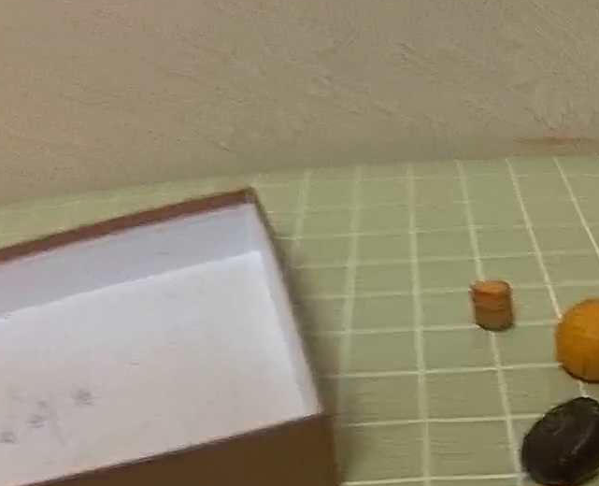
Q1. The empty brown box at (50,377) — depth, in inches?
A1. 14.2 in.

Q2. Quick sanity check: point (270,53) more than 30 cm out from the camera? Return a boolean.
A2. True

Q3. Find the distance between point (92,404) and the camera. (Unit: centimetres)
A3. 33.8 cm.

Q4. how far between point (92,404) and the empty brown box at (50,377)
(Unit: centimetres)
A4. 4.0 cm.

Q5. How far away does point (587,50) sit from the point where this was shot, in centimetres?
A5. 50.0 cm.

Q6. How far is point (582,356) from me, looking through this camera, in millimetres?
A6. 292 mm.

